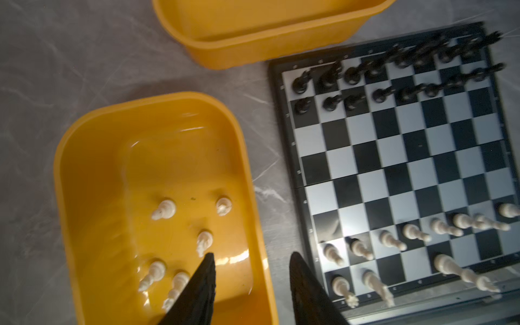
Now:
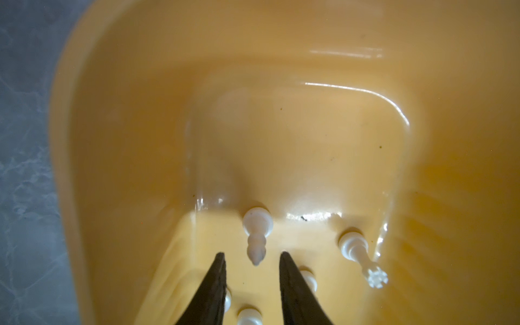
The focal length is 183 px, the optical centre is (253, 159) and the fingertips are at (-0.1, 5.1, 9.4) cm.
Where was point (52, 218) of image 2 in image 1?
[47, 251]
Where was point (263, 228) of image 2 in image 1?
[171, 210]
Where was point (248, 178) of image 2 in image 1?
[155, 185]
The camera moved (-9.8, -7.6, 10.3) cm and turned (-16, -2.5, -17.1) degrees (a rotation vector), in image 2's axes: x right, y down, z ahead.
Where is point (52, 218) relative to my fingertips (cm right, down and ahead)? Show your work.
Same point in image 1: (47, 251)
Lens distortion: small
With the camera's turn undone = (47, 251) rotated by (16, 2.5, 17.1) degrees = (65, 136)
Parallax in y = 136 - 218 = -82 px
Pixels from centre = 136 - 159 = -23 px
Depth = (focal length * move down - pixels from centre * move ahead) / parallax = (183 * (-7.6) - (-23) * 10.3) / (-82) = (-1390.8 - (-236.9)) / (-82) = -1153.9 / (-82) = 14.1 cm
Right of the camera: about -15.6 cm
Down from the camera: about 4.3 cm
Offset = (right, down, depth) - fingertips = (-15.6, 4.3, 14.1) - (-0.1, 5.1, 9.4) = (-15.5, -0.8, 4.7) cm
If I closed now, would that point be between the fingertips? no
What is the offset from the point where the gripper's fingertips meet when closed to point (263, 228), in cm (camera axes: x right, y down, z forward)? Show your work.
Same point in image 1: (171, 210)
Lens distortion: small
With the camera's turn undone = (171, 210) rotated by (16, 2.5, 17.1) degrees = (178, 134)
Parallax in y = 134 - 228 = -94 px
Pixels from centre = 134 - 159 = -25 px
Depth = (focal length * move down - pixels from centre * move ahead) / parallax = (183 * (-7.6) - (-25) * 10.3) / (-94) = (-1390.8 - (-257.5)) / (-94) = -1133.3 / (-94) = 12.1 cm
Right of the camera: about 0.7 cm
Down from the camera: about 4.2 cm
Offset = (right, down, depth) - fingertips = (0.7, 4.2, 12.1) - (-0.1, 5.1, 9.4) = (0.8, -0.9, 2.7) cm
If I closed now, would that point be between the fingertips? no
